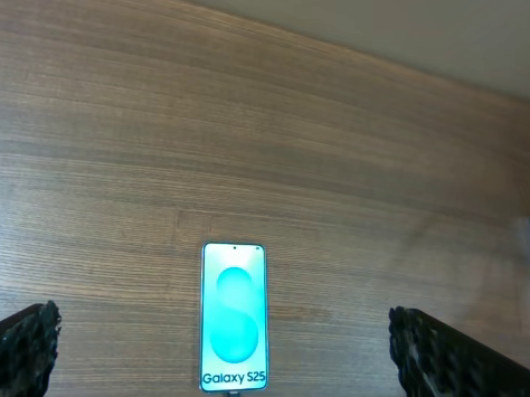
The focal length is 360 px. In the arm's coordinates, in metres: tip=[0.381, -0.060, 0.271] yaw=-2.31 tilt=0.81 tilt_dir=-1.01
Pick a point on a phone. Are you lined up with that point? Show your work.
Phone: pixel (233, 296)
Where the gripper would land if lowered straight down: (149, 316)
Gap right in the image ≈ 0.084 m
Gap up in the image ≈ 0.020 m
Image right, in the arm's axes = (cos(yaw), sin(yaw)) = (cos(-2.31), sin(-2.31)) = (-0.674, -0.739)
Image up, in the arm's axes = (-sin(yaw), cos(yaw)) = (0.739, -0.674)
Move = gap right × image right + gap up × image up = 0.084 × (-0.674, -0.739) + 0.020 × (0.739, -0.674) = (-0.042, -0.076) m
Goal = tip + move = (0.381, -0.060) + (-0.042, -0.076) = (0.339, -0.136) m
Length of the move = √((-0.042)² + (-0.076)²) = 0.087 m
Lined up (within 0.02 m)? 0.087 ≥ 0.02, so no
